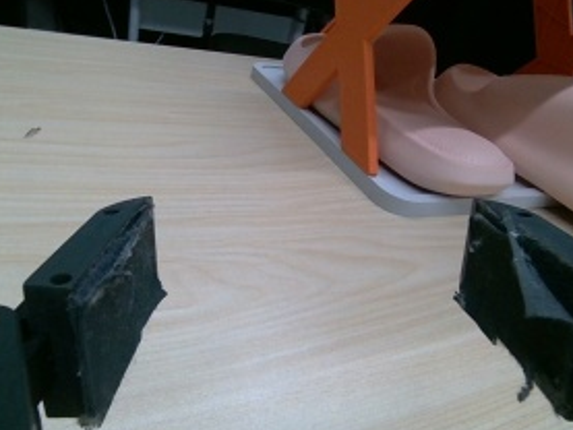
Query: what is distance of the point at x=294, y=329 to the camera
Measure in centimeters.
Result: 18.9 centimeters
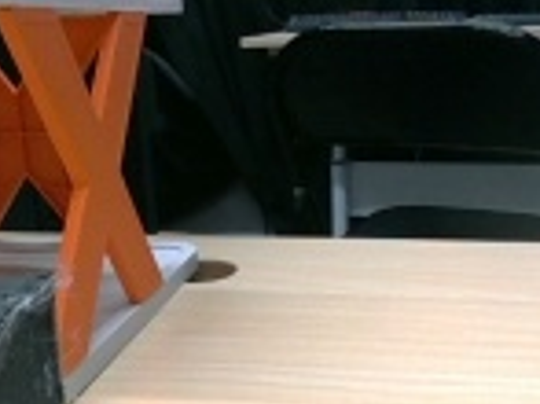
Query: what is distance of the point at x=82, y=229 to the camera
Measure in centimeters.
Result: 34.8 centimeters
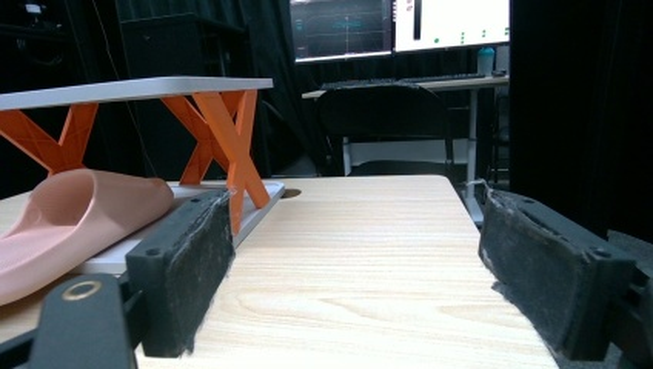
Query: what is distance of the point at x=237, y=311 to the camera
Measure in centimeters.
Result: 25.2 centimeters
